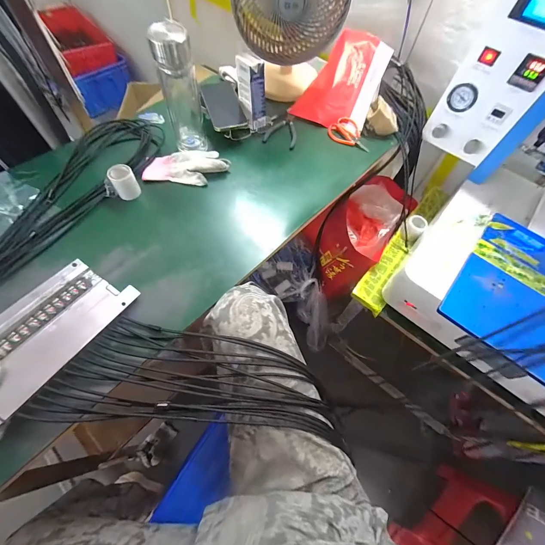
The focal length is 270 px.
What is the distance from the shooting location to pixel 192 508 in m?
0.525

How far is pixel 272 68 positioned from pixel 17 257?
0.719 meters

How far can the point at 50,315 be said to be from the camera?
14.65 inches

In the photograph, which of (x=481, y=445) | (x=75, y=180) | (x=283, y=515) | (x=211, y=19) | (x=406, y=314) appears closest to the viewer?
(x=283, y=515)

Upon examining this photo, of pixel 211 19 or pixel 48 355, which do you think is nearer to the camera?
pixel 48 355

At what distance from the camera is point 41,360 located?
353mm

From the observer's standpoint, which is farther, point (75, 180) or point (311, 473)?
point (75, 180)

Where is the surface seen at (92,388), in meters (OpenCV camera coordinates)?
(-0.242, 0.155, 0.363)

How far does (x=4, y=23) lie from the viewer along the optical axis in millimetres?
782

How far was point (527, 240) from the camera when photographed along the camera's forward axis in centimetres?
54.2

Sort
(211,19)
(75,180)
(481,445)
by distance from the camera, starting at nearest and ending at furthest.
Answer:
(75,180)
(481,445)
(211,19)

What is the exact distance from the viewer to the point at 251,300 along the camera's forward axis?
41.0 cm

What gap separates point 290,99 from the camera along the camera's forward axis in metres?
0.713

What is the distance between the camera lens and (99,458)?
2.172ft

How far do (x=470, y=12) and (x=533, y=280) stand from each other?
67.9 centimetres

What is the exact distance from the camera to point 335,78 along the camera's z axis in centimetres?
65.7

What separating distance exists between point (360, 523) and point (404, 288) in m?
0.428

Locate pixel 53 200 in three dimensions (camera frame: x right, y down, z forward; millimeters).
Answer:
(-414, -137, 511)

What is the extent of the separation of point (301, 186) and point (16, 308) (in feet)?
1.661

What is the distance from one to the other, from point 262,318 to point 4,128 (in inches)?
29.33

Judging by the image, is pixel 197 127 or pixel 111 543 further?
pixel 197 127

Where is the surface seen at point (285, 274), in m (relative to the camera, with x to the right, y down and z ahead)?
(0.041, 0.007, 0.837)

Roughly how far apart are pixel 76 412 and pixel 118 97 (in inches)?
74.39
